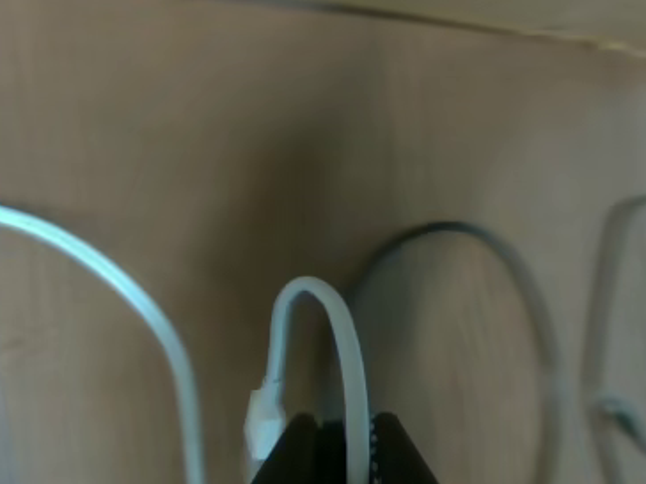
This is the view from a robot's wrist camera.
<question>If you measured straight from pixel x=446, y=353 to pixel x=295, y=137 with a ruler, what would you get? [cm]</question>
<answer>13.5 cm.</answer>
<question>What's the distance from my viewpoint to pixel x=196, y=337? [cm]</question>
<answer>23.1 cm.</answer>
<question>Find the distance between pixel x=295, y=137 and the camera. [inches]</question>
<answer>10.4 in.</answer>
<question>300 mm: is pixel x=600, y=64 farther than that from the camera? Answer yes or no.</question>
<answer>Yes.</answer>
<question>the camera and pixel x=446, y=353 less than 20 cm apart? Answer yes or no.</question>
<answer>No.</answer>
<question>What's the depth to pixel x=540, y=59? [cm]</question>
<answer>36.4 cm.</answer>
